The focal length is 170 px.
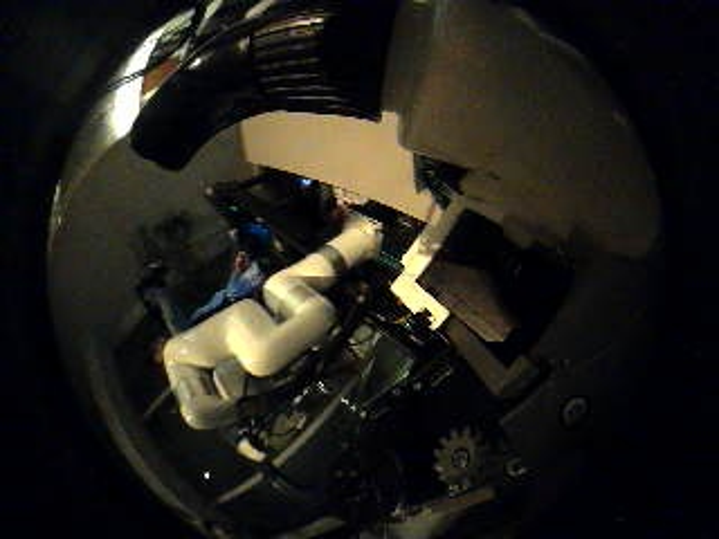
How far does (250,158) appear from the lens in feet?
1.986

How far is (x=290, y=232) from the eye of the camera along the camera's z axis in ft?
1.775

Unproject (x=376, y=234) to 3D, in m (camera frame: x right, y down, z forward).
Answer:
(0.052, -0.085, 0.467)

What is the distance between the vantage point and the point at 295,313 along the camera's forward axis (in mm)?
287

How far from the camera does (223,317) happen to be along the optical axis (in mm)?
243

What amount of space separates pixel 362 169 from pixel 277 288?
0.312 m

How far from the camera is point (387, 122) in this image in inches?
9.80

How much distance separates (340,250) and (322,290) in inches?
4.37

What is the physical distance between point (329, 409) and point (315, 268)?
5.032 ft

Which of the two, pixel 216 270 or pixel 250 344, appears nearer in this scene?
pixel 250 344

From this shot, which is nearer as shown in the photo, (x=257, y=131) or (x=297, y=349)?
(x=297, y=349)

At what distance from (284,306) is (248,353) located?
0.363 ft

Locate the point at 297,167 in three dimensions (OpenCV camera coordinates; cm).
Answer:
(-18.5, -30.2, 46.0)

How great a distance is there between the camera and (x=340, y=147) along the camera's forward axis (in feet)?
1.113

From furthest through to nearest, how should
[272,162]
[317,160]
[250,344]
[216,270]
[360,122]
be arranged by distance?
[216,270] > [272,162] > [317,160] > [360,122] > [250,344]

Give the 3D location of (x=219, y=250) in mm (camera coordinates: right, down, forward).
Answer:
(-1846, -194, 1850)

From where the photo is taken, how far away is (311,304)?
302 mm

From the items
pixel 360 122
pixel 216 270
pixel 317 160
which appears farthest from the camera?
pixel 216 270

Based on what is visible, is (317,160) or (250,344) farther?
(317,160)

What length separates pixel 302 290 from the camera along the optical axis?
324 mm

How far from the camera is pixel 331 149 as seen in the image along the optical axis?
35.6cm

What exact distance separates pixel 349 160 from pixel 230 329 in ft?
1.362

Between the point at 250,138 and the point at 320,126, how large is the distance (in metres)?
0.455
